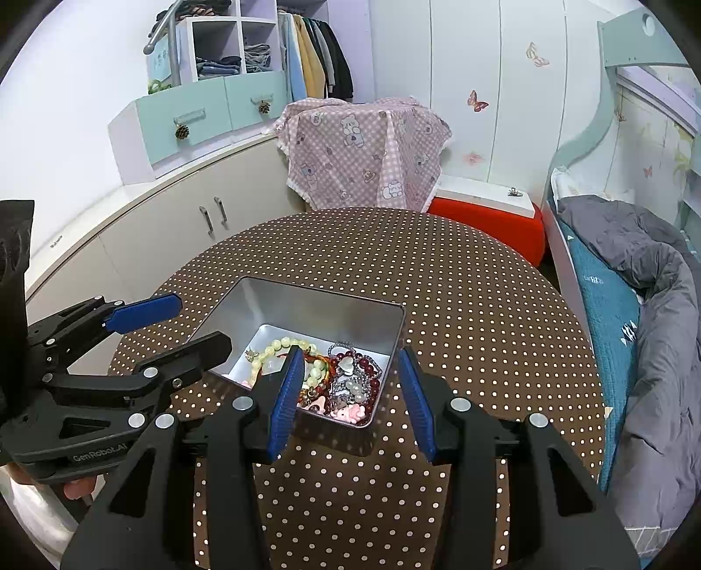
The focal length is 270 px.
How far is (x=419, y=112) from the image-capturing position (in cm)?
101.7

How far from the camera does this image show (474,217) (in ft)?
4.048

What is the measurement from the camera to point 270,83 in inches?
34.91

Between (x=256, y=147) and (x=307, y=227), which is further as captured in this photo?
(x=256, y=147)

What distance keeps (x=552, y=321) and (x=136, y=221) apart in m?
0.890

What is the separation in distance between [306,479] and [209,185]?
0.864 meters

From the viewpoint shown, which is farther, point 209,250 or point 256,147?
point 256,147

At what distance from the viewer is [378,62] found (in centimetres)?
116.7

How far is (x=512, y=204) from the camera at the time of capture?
1139 mm

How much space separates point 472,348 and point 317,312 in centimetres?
14.4

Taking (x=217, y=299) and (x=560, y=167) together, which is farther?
(x=560, y=167)

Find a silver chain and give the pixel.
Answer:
[345, 386]

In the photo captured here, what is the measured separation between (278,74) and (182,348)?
1.271 m

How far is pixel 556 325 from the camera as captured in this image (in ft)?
0.757

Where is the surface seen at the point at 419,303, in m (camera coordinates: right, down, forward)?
(0.073, 0.017, 0.274)

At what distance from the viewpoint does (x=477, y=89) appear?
1.058 meters

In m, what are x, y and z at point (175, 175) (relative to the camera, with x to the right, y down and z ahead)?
(-0.513, -0.327, 0.631)

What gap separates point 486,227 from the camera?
123.5 centimetres
